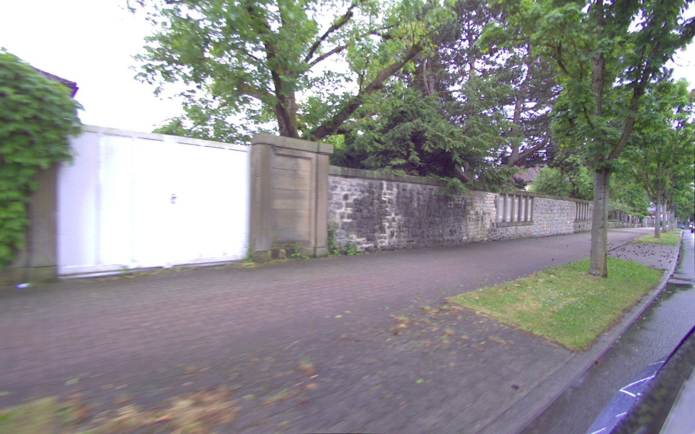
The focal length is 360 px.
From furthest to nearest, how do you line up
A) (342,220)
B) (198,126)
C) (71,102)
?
(198,126) > (342,220) > (71,102)

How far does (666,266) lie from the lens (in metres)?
10.6

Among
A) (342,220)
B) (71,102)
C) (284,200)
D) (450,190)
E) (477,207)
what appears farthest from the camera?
(477,207)

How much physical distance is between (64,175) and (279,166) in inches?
138

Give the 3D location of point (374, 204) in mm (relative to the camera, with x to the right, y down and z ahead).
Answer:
(839, -213, 9407)

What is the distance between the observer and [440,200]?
11.6 m

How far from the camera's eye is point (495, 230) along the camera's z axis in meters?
14.8

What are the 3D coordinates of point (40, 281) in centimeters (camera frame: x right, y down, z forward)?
(-407, 89, 484)

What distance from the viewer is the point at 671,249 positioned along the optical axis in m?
16.4

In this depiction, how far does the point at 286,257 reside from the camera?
7.45 m

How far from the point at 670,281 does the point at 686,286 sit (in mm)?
647

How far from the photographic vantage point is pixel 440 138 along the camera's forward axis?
40.0 feet

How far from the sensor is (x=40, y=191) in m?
4.86

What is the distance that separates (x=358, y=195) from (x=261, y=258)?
3105mm

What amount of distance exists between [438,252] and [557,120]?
4415 millimetres

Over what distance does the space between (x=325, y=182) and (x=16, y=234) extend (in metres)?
5.20

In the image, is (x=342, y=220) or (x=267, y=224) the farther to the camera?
(x=342, y=220)

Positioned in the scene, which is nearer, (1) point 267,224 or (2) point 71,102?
(2) point 71,102

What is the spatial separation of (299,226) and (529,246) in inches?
355

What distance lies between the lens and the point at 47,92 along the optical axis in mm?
4803

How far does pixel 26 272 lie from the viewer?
4.81 meters

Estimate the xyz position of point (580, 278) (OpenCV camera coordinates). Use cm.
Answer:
(508, 135, 767)

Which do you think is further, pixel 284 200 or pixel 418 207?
pixel 418 207
